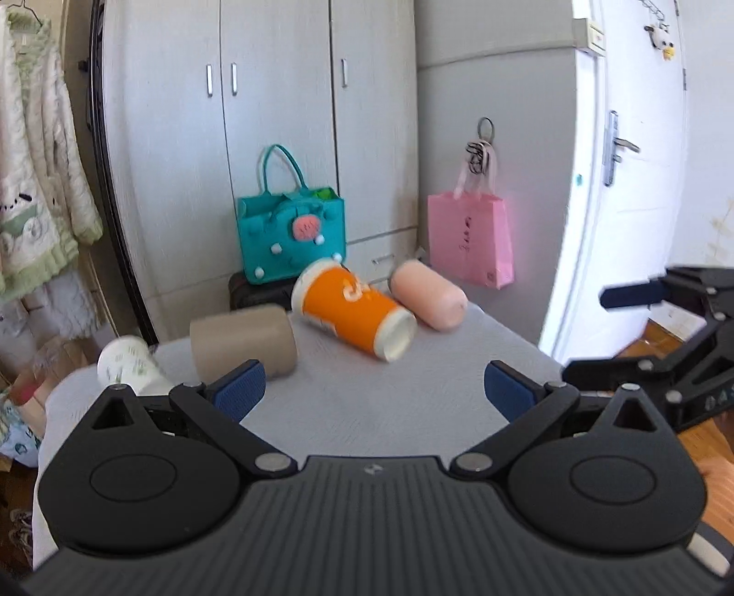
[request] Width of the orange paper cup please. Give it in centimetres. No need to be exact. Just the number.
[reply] 7
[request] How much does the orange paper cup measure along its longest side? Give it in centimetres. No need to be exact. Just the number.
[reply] 15
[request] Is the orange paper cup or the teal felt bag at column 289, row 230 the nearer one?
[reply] orange paper cup
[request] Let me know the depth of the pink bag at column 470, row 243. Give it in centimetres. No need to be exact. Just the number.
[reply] 102
